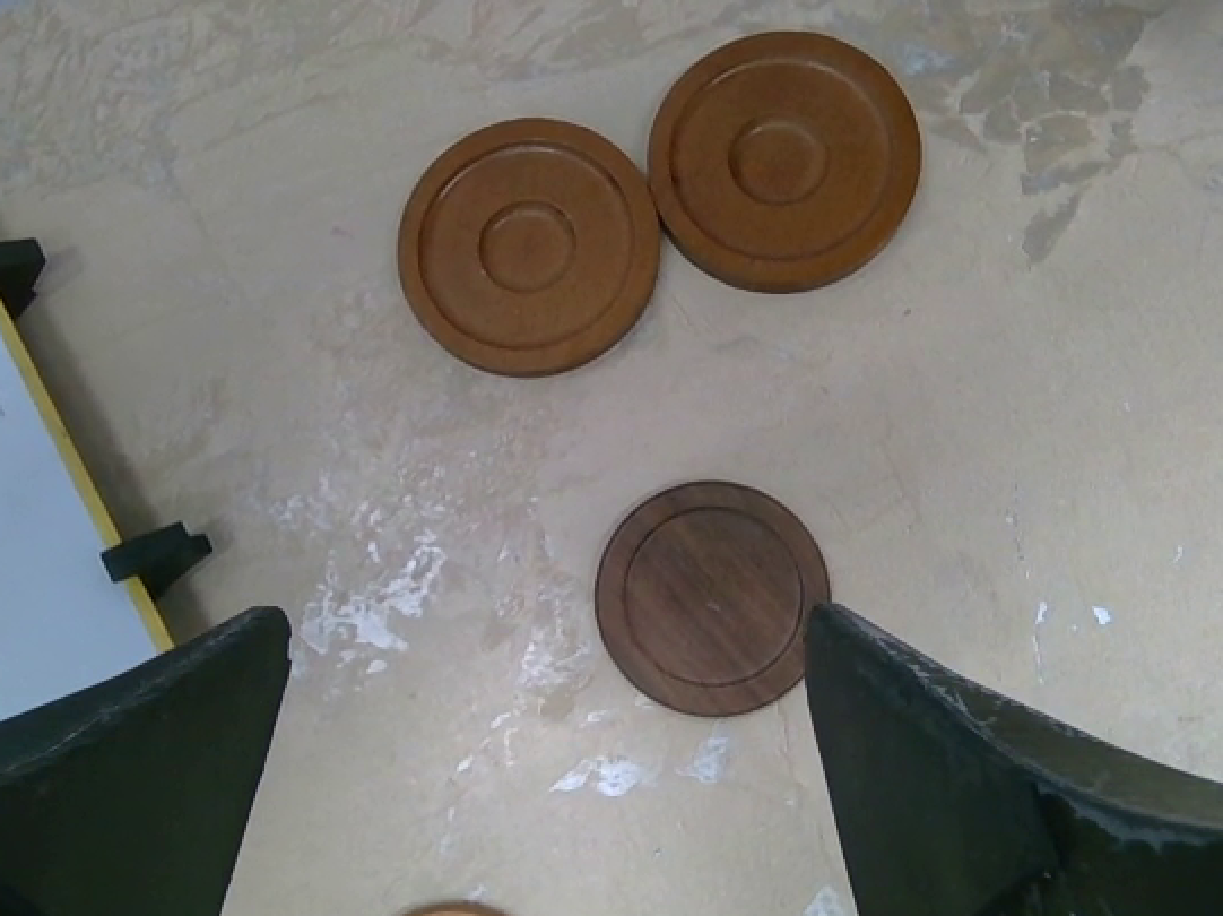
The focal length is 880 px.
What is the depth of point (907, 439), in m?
0.344
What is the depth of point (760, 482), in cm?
34.8
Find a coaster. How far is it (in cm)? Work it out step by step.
Pixel: (785, 141)
Opposite edges: (649, 161), (918, 161)
Apparent size = 918 - 649 = 269 px
Actual size ≈ 10.7 cm
Distance = focal length * actual size / apparent size = 880 * 10.7 / 269 = 35.0 cm
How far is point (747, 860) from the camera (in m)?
0.330
